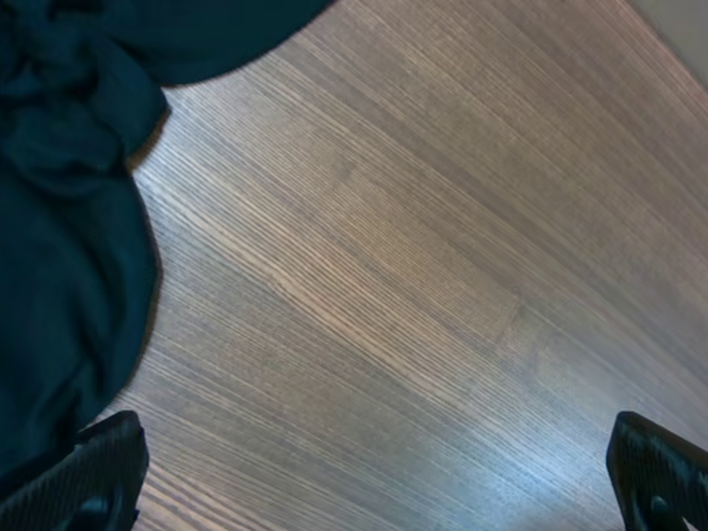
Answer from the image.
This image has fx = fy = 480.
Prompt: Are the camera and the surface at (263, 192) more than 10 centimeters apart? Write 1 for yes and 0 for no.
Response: 1

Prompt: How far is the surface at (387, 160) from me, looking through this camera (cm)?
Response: 33.5 centimeters.

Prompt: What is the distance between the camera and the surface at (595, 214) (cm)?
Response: 38.4 centimeters.

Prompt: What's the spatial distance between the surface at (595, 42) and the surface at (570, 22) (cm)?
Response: 2.9 centimeters.

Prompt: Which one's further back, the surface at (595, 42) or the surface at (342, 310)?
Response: The surface at (595, 42).

